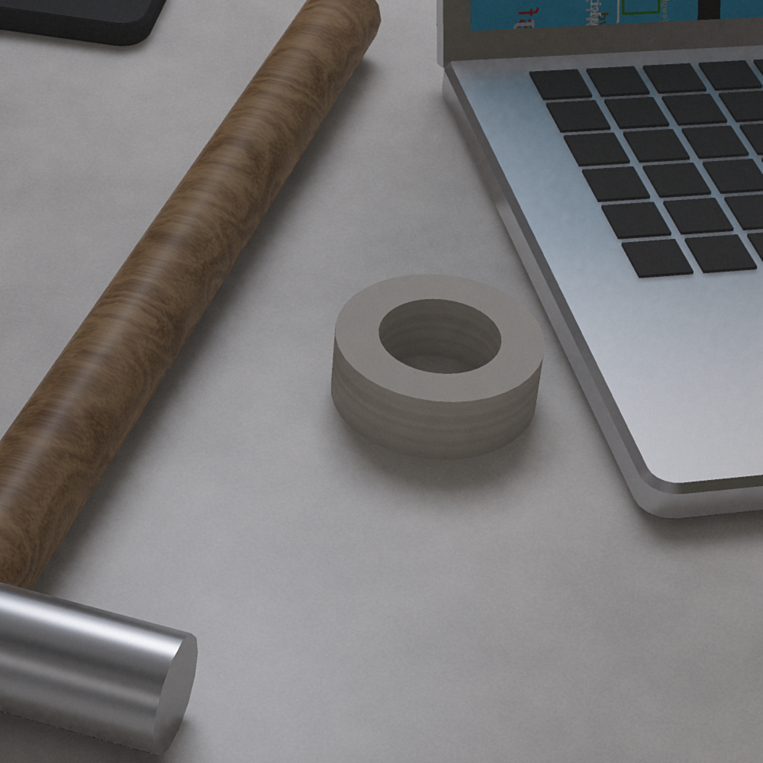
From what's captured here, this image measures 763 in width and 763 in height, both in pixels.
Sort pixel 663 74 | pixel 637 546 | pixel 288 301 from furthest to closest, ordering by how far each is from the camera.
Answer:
pixel 663 74
pixel 288 301
pixel 637 546

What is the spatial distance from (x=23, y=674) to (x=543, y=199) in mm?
240

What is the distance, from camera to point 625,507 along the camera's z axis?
20.98 inches

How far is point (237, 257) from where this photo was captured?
1.936 feet

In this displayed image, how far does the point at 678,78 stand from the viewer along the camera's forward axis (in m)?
0.68

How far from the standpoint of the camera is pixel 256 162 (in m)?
0.60

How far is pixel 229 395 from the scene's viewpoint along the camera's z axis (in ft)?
1.82

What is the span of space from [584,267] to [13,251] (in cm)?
16.0

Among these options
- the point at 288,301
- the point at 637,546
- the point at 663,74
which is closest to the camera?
the point at 637,546

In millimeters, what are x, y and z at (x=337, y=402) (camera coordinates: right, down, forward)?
(-11, 5, 553)

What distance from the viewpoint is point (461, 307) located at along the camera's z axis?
22.22 inches

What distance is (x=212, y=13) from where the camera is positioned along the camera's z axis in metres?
0.71

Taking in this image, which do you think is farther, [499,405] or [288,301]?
[288,301]

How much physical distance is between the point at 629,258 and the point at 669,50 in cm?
12.3

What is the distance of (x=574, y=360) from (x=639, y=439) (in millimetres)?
42

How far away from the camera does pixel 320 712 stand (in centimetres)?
47.2

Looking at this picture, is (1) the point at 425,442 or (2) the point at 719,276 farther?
(2) the point at 719,276

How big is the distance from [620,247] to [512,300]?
0.168 ft

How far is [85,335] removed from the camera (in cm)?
53.2

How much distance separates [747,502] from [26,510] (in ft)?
0.58

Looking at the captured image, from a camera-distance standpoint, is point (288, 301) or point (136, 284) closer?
point (136, 284)

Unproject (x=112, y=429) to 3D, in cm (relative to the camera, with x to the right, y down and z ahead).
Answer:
(-6.5, 1.2, 51.4)

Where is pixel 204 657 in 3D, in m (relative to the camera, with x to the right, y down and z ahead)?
(-0.040, 0.062, 0.482)
